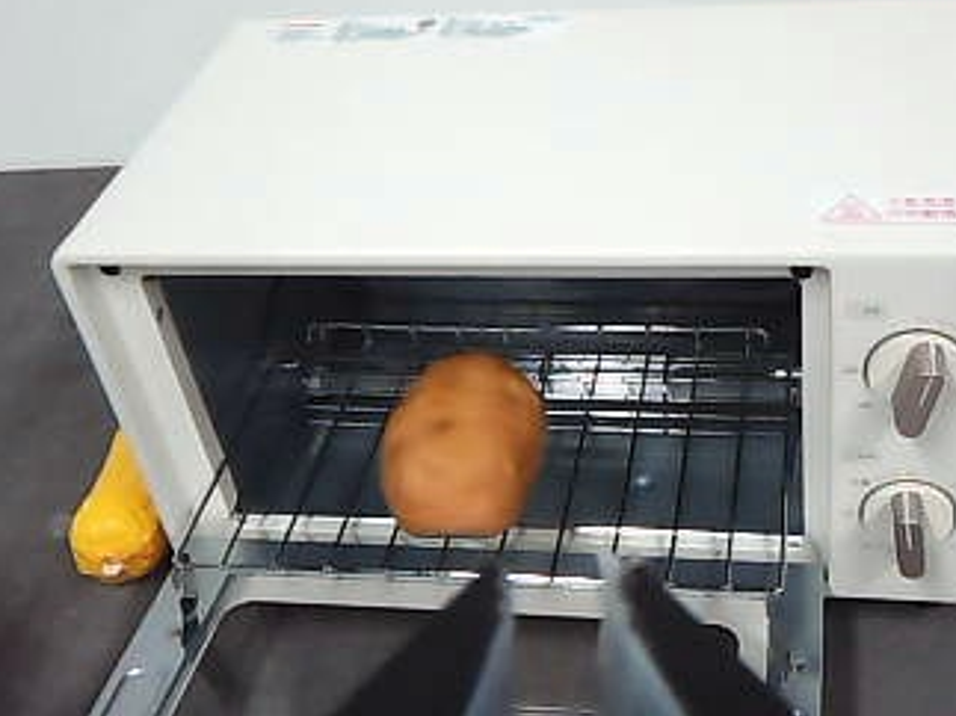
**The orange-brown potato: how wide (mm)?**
63 mm

